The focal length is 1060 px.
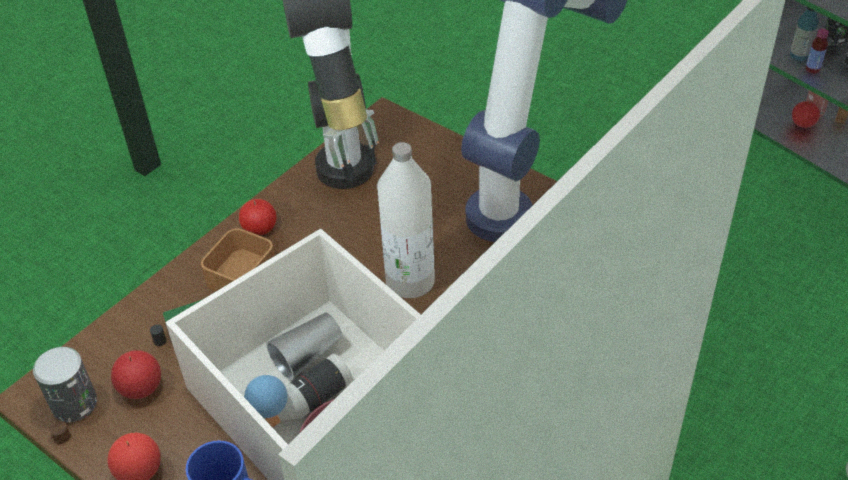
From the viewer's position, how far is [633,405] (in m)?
1.885

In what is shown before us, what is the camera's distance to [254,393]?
161.7 cm

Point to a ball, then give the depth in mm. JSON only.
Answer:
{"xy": [266, 395], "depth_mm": 1614}

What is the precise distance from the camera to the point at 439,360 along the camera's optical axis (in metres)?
1.119

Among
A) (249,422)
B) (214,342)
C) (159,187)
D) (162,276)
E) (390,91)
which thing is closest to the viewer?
(249,422)

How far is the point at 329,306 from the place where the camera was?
187.2 centimetres

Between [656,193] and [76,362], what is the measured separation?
3.036 feet

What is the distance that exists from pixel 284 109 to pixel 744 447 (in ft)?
6.047

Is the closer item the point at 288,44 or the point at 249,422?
the point at 249,422

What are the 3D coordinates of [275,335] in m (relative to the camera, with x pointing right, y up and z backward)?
(-0.256, -0.164, -1.830)

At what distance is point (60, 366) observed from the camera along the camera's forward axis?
65.45 inches

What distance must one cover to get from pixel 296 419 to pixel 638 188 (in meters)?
0.680

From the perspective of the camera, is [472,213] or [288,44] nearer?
[472,213]

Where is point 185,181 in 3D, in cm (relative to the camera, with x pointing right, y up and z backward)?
(-74.6, 18.3, -332.5)

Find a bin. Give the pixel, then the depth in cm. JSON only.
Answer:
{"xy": [234, 257], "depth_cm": 196.4}

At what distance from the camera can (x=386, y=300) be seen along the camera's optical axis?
5.520 feet

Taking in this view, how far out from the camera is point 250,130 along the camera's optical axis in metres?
3.489

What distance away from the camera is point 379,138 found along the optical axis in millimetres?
2192

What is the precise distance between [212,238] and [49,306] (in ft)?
3.891
